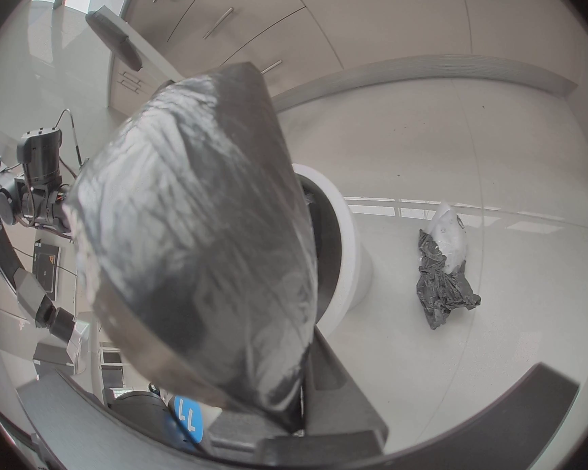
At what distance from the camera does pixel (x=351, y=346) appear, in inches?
12.7 inches.
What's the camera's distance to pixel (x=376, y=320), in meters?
0.313 meters.
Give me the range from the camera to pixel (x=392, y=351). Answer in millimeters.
277 millimeters.
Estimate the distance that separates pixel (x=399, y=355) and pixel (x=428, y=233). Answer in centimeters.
23.5 centimeters.
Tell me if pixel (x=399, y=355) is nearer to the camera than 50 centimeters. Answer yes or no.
Yes.
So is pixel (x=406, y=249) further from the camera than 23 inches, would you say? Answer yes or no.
No.
